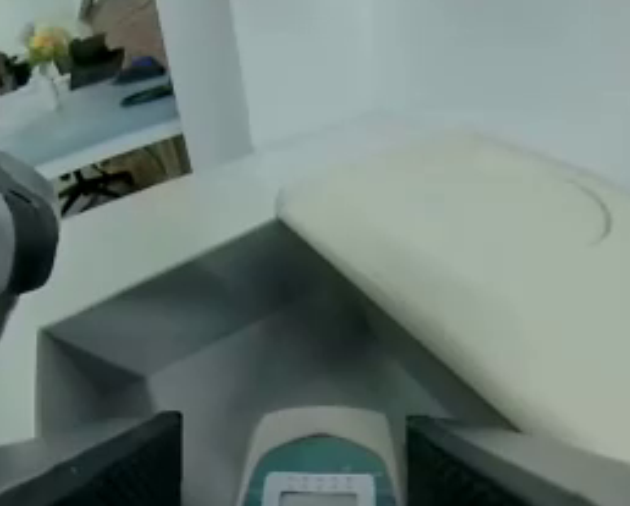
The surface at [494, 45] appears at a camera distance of 13.1 inches.
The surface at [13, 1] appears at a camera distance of 129.4 inches.
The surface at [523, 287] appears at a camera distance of 4.8 inches.
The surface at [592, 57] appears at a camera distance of 10.2 inches.
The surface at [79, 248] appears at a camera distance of 12.4 inches.
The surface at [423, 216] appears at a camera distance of 6.3 inches.
